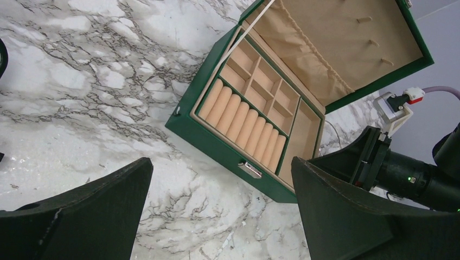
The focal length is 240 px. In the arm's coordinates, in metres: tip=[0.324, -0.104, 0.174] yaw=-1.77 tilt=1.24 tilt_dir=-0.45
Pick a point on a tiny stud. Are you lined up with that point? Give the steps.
Tiny stud: pixel (366, 19)
Going straight down, the gripper lands at: (141, 180)
Error right in the image ~ 0.215 m
Error up in the image ~ 0.212 m
Image right, in the arm's axes = (cos(yaw), sin(yaw)) = (cos(-1.77), sin(-1.77)) = (-0.198, -0.980)
Image up, in the arm's axes = (-sin(yaw), cos(yaw)) = (0.980, -0.198)
Move = error right * image right + error up * image up = 0.215 * (-0.198, -0.980) + 0.212 * (0.980, -0.198) = (0.165, -0.253) m
Target = tip + move = (0.324, -0.104) + (0.165, -0.253) = (0.489, -0.357) m
Distance to move = sqrt(0.165**2 + (-0.253)**2) = 0.302 m
Lined up (within 0.02 m)? 0.302 >= 0.02, so no
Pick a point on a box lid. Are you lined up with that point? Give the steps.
Box lid: pixel (358, 36)
Going straight down, the gripper lands at: (141, 180)
Error right in the image ~ 0.229 m
Error up in the image ~ 0.202 m
Image right, in the arm's axes = (cos(yaw), sin(yaw)) = (cos(-1.77), sin(-1.77)) = (-0.198, -0.980)
Image up, in the arm's axes = (-sin(yaw), cos(yaw)) = (0.980, -0.198)
Move = error right * image right + error up * image up = 0.229 * (-0.198, -0.980) + 0.202 * (0.980, -0.198) = (0.153, -0.264) m
Target = tip + move = (0.324, -0.104) + (0.153, -0.264) = (0.477, -0.368) m
Distance to move = sqrt(0.153**2 + (-0.264)**2) = 0.305 m
Lined up (within 0.02 m)? 0.305 >= 0.02, so no
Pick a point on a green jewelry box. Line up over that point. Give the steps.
Green jewelry box: pixel (310, 52)
Going straight down, the gripper lands at: (141, 180)
Error right in the image ~ 0.204 m
Error up in the image ~ 0.200 m
Image right, in the arm's axes = (cos(yaw), sin(yaw)) = (cos(-1.77), sin(-1.77)) = (-0.198, -0.980)
Image up, in the arm's axes = (-sin(yaw), cos(yaw)) = (0.980, -0.198)
Move = error right * image right + error up * image up = 0.204 * (-0.198, -0.980) + 0.200 * (0.980, -0.198) = (0.156, -0.240) m
Target = tip + move = (0.324, -0.104) + (0.156, -0.240) = (0.480, -0.344) m
Distance to move = sqrt(0.156**2 + (-0.240)**2) = 0.286 m
Lined up before the move (within 0.02 m)? 0.286 >= 0.02, so no
